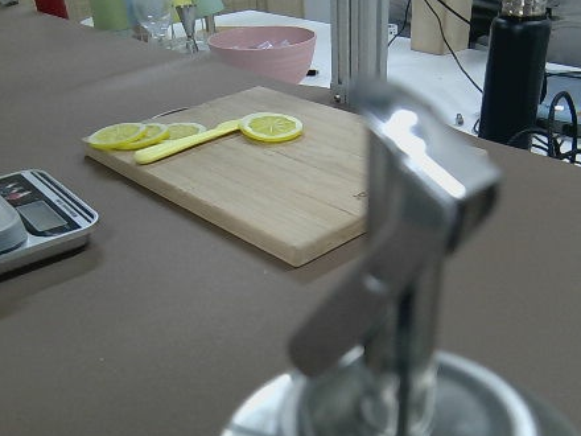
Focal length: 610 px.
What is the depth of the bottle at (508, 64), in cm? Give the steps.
Actual size ≈ 6.8 cm
Endpoints: (487, 61), (545, 69)
Apparent size = √((545 - 487)² + (69 - 61)²) = 59 px
Depth = focal length · actual size / apparent size = 610 · 6.8 / 59 = 70.3 cm
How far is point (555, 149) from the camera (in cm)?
67.3
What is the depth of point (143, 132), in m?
0.594
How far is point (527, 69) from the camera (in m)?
0.728
